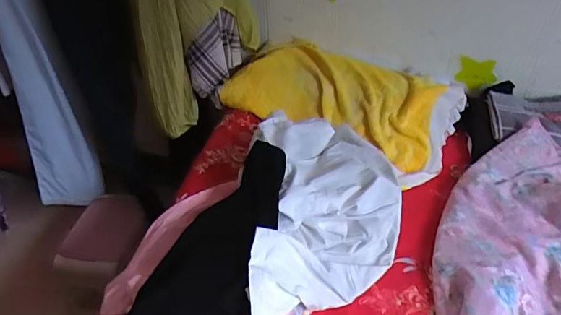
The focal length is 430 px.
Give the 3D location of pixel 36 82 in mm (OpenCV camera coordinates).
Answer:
(-592, -183, 1050)

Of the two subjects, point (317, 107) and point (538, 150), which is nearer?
point (538, 150)

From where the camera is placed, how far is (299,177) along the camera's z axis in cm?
77.4

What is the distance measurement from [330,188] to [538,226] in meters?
0.393

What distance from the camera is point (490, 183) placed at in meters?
0.888

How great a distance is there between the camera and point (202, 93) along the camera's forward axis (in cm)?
104.1

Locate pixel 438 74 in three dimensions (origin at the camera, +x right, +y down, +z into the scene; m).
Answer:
(0.413, -0.216, 1.130)

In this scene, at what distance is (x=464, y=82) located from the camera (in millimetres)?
1138

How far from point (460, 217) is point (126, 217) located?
988 millimetres

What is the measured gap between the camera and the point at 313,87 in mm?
1097

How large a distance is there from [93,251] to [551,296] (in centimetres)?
119.4

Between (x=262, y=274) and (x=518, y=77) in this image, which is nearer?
(x=262, y=274)

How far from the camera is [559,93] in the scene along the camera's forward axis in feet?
3.553

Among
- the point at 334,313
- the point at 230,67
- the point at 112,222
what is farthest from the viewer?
the point at 112,222

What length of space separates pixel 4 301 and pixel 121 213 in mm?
423

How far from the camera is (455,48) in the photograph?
1.090 meters

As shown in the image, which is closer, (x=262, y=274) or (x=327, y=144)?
(x=262, y=274)

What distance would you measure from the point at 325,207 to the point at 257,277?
179 mm

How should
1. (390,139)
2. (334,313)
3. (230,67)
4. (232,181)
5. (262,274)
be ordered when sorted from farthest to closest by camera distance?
(230,67), (390,139), (232,181), (334,313), (262,274)

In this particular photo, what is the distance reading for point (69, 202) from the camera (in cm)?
126.1

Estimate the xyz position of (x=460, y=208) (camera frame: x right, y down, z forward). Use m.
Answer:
(0.346, 0.098, 0.829)

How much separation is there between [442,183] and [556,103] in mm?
389

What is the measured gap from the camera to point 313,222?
0.744 metres
